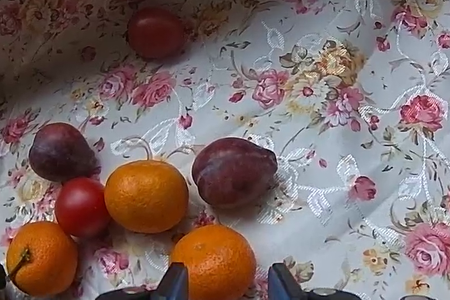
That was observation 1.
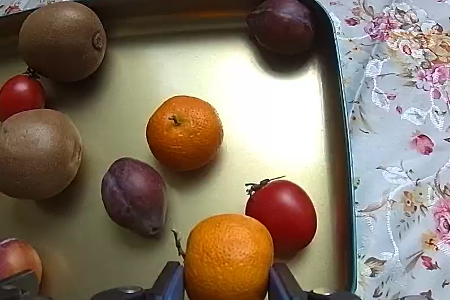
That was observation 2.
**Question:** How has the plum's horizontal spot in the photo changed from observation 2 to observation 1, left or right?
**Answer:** right

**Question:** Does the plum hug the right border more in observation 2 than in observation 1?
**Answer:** no

